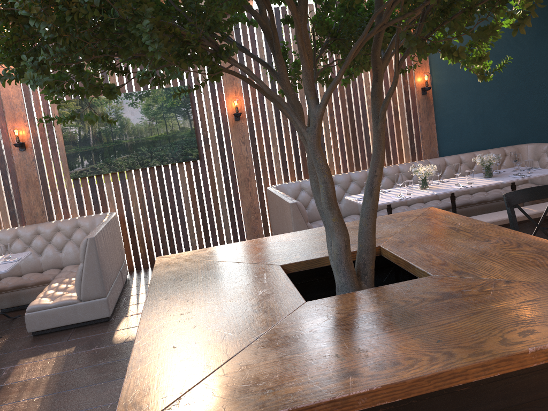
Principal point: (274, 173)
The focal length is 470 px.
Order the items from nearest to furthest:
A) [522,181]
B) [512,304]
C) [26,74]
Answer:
[512,304]
[26,74]
[522,181]

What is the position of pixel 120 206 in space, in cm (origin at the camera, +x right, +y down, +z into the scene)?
(-203, 43, 624)

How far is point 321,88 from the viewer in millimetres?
6604

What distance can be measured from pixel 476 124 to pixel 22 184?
6.38 m

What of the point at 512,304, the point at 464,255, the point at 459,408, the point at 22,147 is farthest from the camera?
the point at 22,147

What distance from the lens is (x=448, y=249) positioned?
2.16 metres

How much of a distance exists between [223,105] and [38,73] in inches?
184

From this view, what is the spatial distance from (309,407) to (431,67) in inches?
257

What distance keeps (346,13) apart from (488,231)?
1.43 metres

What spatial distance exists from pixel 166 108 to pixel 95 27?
4.51 m

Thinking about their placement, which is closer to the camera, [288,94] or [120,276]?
[288,94]

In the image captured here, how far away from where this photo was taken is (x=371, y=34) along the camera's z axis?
1.66 meters

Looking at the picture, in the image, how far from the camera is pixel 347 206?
6459mm

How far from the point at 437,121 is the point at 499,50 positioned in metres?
1.45

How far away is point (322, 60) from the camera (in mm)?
2808

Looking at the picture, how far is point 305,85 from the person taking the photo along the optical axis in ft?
6.03

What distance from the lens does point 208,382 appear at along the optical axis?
1301 millimetres

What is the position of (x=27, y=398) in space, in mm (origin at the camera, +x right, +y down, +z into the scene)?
(-1748, 1598, 3358)

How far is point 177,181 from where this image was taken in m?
6.35

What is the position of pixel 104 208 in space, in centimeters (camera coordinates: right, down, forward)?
(-222, 46, 621)

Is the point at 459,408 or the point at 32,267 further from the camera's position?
the point at 32,267

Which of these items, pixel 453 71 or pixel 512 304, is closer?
pixel 512 304

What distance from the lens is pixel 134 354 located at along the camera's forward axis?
1.54 metres
